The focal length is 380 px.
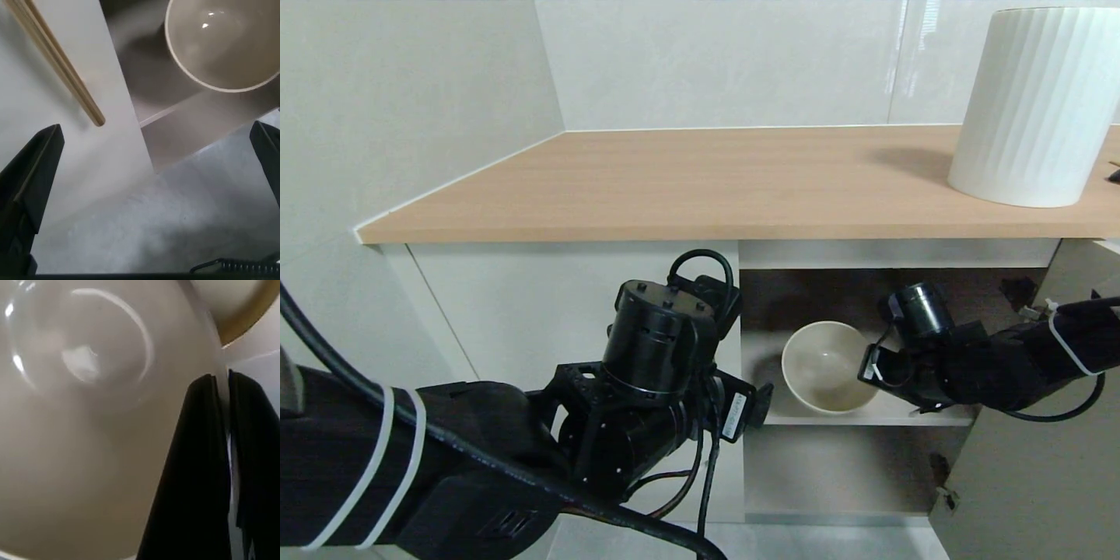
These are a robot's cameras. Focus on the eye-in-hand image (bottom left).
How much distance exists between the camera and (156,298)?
0.153 metres

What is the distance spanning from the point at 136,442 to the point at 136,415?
0.013 m

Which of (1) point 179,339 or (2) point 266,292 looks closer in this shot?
(1) point 179,339

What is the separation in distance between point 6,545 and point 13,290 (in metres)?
0.114

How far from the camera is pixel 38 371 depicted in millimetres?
198

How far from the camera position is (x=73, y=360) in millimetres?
190

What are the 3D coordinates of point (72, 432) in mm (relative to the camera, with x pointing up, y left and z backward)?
(-6, 33, -199)

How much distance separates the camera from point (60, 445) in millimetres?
199

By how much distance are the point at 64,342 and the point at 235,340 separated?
0.109 metres

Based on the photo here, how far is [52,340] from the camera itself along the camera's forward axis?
18.9 centimetres

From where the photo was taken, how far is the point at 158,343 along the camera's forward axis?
16.6 centimetres

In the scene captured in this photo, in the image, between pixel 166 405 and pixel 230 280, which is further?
pixel 230 280

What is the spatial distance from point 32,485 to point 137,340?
86 millimetres

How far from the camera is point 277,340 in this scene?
23.2 cm

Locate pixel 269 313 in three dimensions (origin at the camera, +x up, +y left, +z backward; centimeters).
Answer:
(6.7, -8.2, -22.9)

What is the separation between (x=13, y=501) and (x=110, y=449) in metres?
0.051

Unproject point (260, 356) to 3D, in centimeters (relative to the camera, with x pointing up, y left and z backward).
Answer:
(4.1, -7.8, -23.8)

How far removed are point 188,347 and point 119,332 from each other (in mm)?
38

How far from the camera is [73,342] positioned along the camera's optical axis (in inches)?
7.34

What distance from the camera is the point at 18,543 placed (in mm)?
183
